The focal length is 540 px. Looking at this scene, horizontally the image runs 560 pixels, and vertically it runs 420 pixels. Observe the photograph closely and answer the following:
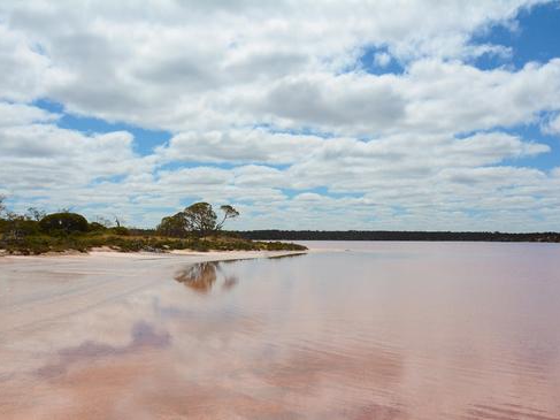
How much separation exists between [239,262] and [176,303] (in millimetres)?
27438

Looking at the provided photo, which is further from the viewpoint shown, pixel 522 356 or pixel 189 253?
pixel 189 253

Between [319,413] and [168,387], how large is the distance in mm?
2231

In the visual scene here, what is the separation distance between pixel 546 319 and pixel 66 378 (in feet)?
41.9

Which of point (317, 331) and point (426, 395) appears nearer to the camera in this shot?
point (426, 395)

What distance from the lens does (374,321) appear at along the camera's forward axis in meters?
13.9

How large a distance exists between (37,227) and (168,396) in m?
62.2

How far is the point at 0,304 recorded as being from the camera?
1477cm

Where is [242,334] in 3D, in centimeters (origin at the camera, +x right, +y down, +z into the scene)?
(-81, 268, 1179)

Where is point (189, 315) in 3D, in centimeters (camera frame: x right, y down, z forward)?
(-234, 274, 1427)

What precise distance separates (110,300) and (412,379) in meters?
11.1

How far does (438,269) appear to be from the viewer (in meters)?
38.8

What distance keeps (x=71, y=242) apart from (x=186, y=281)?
102 feet

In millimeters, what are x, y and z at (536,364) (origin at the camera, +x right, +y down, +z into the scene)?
(4553, 2740, 9408)

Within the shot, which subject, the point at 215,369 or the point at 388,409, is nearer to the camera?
the point at 388,409

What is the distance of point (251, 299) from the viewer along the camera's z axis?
60.1 ft

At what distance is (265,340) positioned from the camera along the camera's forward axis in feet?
36.5

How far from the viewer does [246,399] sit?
6.98 meters

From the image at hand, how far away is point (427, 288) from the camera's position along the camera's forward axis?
23.8 metres

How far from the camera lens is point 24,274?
24482mm

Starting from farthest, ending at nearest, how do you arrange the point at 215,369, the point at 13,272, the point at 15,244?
the point at 15,244, the point at 13,272, the point at 215,369

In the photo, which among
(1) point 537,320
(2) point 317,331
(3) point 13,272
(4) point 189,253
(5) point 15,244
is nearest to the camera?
(2) point 317,331

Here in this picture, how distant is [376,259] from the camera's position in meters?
55.9
